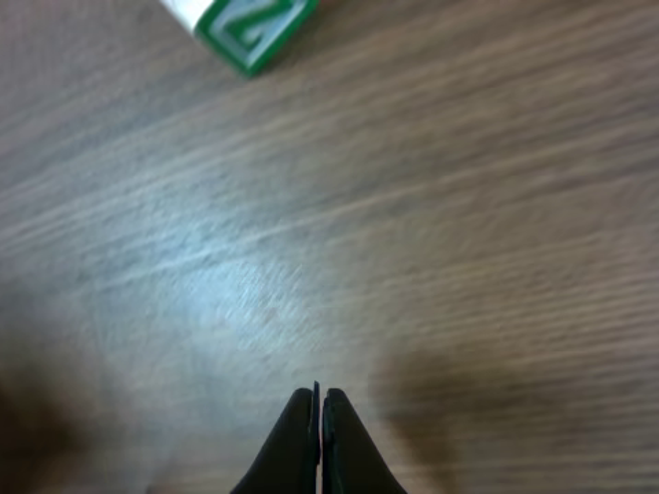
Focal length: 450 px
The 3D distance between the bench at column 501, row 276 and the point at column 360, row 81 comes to 2.5 in.
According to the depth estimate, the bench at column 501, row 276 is 4.4 in from the camera.
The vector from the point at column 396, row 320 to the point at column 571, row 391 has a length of 1.8 in.
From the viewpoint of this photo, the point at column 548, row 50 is 4.3 in away.
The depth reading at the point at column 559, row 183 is 4.3 in.
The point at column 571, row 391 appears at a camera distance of 4.2 in.
